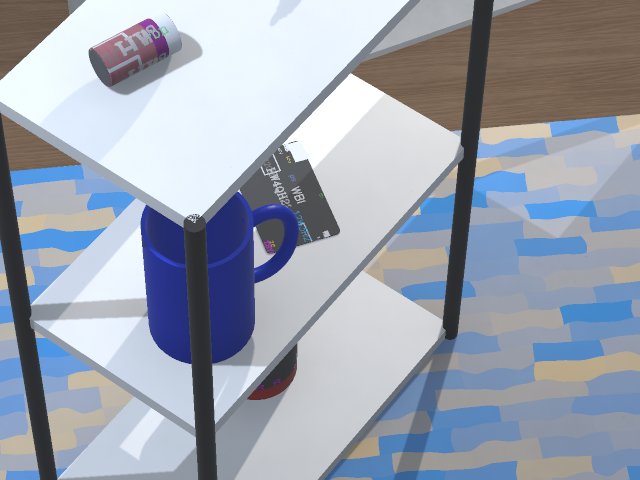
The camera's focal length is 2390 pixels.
- Which is the more faraway one, the card near (292, 191) or the spot at (105, 183)?
= spot at (105, 183)
- Say the depth of the battery near (135, 49). [meters] Digits only.
= 1.41
- Which one is less deep in the scene, the mug near (223, 275) or the spot at (374, 57)?
= mug near (223, 275)
- Under 4 m from the camera, the spot at (179, 479)?
= yes
- Tell me how far into the scene the spot at (437, 355) sits, measured from the camera. [meters] Digits only.
= 1.89
